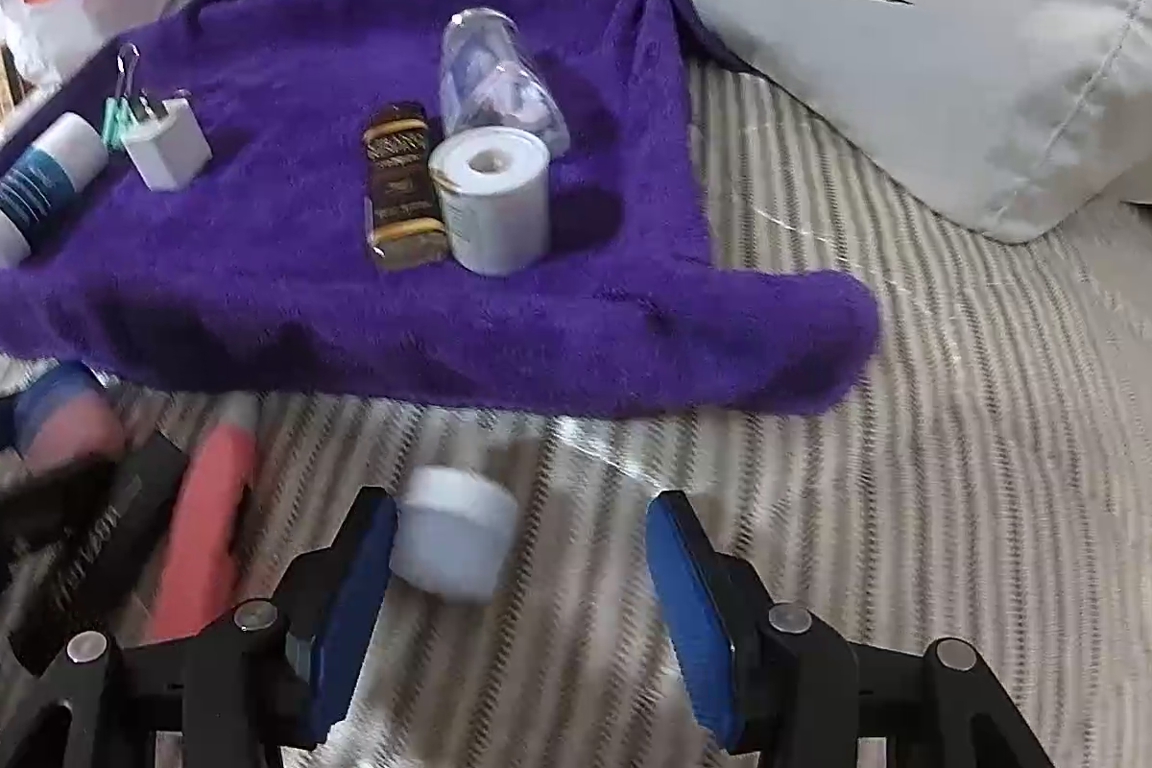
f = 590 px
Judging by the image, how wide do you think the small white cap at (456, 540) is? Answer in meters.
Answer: 0.024
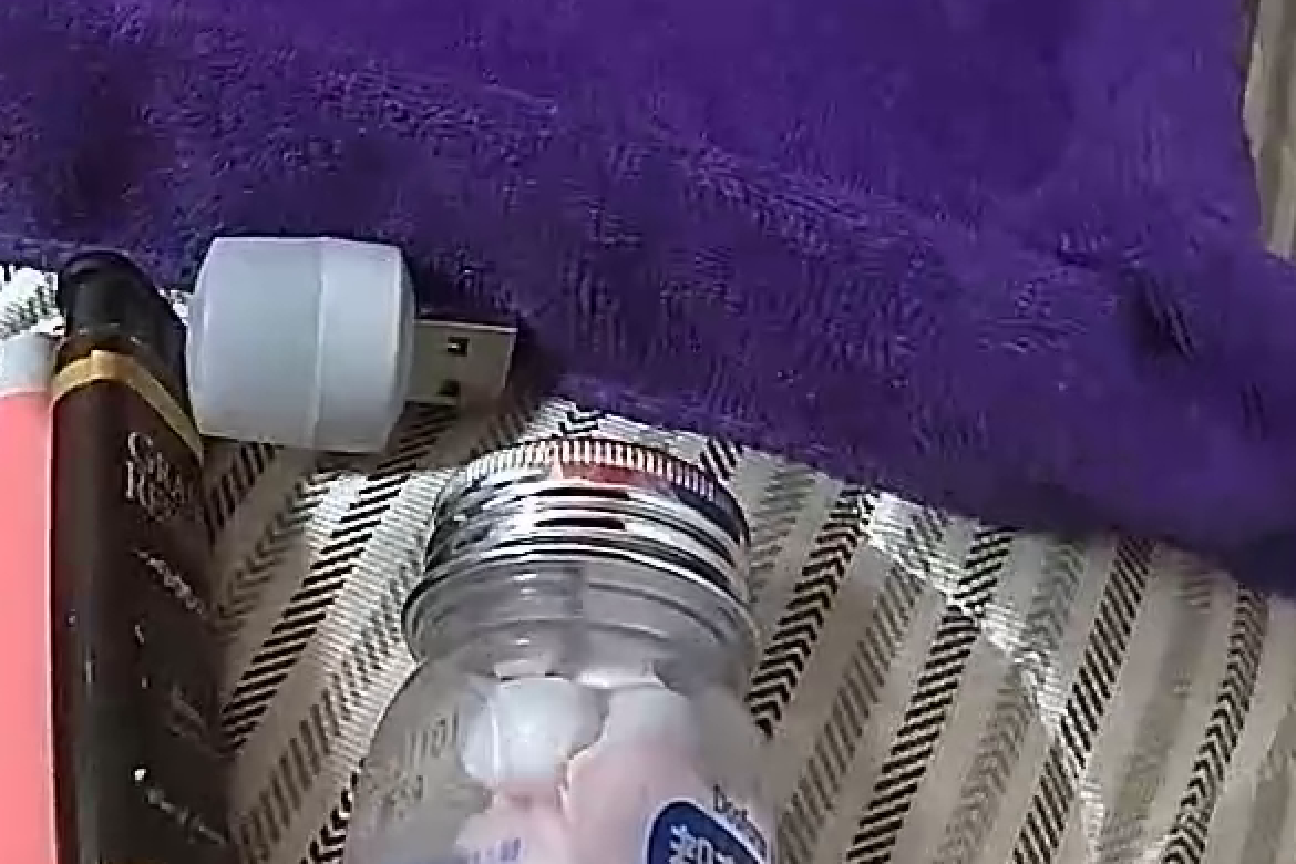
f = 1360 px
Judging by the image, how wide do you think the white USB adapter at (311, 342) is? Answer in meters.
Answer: 0.024
